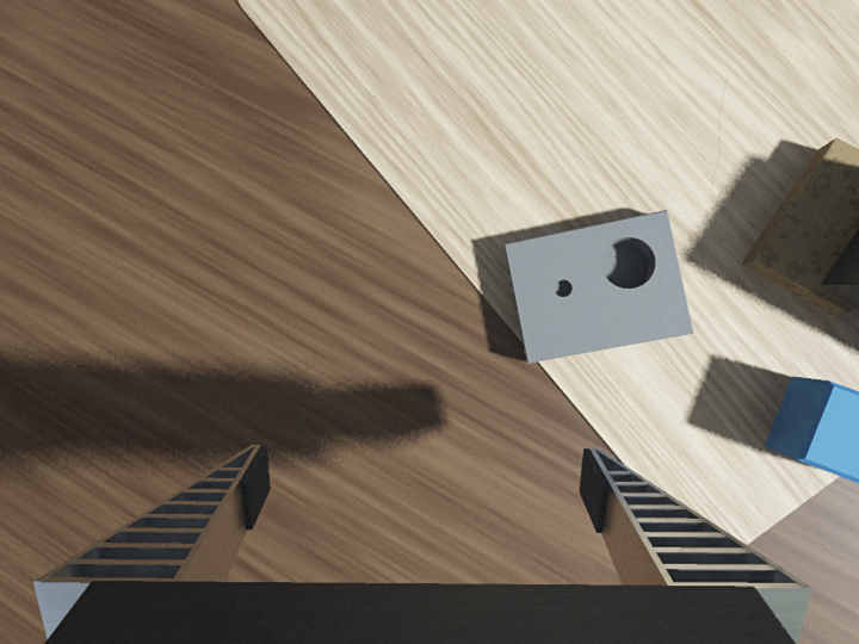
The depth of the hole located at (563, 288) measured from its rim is 4 millimeters.
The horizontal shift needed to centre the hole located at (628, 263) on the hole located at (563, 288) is 25 millimeters.
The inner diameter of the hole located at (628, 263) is 19 millimeters.
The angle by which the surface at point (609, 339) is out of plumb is 90 deg.
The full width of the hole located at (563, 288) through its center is 7 millimeters.
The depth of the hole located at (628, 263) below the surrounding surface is 11 millimeters.
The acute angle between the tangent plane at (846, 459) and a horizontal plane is 0 deg.
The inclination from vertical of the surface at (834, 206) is 90 deg.
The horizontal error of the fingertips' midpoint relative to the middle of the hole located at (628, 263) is 97 millimeters.
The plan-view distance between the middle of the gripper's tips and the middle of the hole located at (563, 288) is 75 millimeters.
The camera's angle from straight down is 9 deg.
